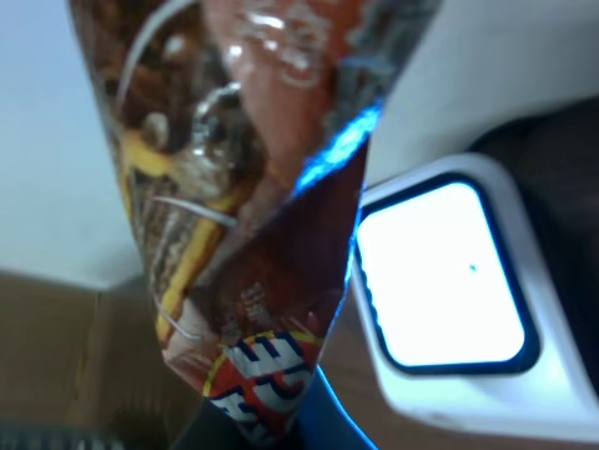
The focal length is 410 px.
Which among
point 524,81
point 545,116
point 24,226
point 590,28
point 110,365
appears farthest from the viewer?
point 110,365

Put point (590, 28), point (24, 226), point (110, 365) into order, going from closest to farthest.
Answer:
point (590, 28)
point (24, 226)
point (110, 365)

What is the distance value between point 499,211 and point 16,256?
0.714m

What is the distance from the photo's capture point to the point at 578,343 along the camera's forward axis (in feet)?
0.528

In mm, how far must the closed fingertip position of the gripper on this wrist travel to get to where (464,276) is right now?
115

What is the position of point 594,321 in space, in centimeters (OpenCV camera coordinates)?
(13.8, 4.6, 20.5)

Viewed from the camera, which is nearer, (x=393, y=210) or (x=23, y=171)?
(x=393, y=210)

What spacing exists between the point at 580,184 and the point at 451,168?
9.2cm

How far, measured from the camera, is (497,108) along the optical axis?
244 millimetres

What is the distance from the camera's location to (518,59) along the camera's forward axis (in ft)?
0.690

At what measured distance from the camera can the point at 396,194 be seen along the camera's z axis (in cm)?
20.0

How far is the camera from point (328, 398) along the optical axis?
2.61 inches

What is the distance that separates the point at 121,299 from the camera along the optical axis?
2.345ft

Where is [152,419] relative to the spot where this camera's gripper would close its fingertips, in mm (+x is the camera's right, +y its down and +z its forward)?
(-176, 212, 401)

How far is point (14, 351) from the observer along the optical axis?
27.55 inches

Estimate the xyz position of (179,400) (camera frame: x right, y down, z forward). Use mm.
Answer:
(-141, 205, 461)

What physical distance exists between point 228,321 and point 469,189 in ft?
0.462

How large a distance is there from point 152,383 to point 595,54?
0.548 m

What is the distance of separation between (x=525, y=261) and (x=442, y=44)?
109 millimetres

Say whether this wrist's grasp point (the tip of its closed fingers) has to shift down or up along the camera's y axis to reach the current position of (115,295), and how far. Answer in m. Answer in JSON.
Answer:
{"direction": "down", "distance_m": 0.103}

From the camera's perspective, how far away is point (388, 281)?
20.1 cm

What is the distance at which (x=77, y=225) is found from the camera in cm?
48.1

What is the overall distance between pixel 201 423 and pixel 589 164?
244 millimetres

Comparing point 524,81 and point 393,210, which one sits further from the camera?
point 524,81

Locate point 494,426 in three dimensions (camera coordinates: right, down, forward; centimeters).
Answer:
(8.6, 8.9, 18.8)

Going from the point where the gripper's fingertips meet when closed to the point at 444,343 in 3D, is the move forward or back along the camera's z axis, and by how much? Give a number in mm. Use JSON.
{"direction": "forward", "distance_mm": 88}
